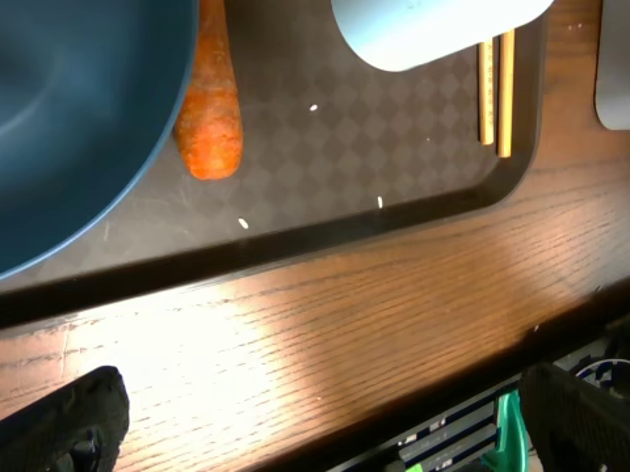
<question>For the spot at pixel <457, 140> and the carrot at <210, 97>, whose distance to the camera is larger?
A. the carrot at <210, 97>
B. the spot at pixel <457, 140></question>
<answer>B.</answer>
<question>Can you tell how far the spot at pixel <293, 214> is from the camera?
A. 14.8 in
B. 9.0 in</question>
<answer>B.</answer>
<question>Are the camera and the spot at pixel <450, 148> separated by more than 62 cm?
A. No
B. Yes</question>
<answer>A.</answer>
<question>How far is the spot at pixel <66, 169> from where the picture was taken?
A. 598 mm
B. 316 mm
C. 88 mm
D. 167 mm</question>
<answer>D.</answer>
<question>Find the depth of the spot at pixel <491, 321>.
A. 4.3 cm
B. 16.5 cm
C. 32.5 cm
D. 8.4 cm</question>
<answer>C.</answer>
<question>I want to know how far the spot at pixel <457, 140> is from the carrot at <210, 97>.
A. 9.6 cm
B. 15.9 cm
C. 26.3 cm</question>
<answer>B.</answer>
